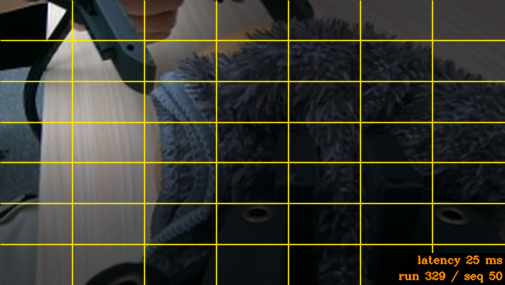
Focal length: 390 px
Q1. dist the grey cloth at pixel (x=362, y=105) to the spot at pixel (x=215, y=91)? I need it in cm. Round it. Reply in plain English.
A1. roughly 4 cm

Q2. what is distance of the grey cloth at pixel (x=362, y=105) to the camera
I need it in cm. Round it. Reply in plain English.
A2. Depth: 9 cm.

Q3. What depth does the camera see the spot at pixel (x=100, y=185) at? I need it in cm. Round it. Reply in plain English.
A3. It's about 26 cm away.

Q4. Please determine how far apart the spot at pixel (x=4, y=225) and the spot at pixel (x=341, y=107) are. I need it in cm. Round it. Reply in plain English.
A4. Close to 35 cm.

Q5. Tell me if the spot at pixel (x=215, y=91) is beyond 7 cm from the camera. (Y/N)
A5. Y

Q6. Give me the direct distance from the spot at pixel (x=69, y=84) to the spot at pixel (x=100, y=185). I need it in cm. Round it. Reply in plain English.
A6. About 13 cm apart.

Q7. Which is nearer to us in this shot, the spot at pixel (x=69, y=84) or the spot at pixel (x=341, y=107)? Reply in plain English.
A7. The spot at pixel (x=341, y=107) sits closer.

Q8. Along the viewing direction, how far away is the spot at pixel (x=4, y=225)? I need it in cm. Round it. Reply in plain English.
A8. It's 35 cm away.

